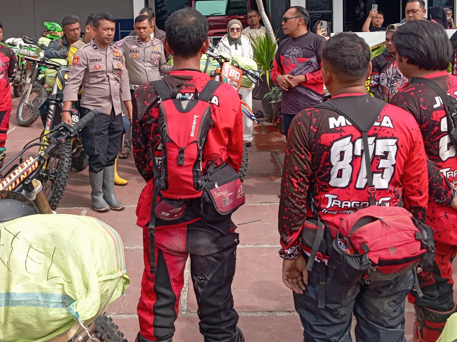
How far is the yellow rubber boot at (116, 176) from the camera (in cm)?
613.1
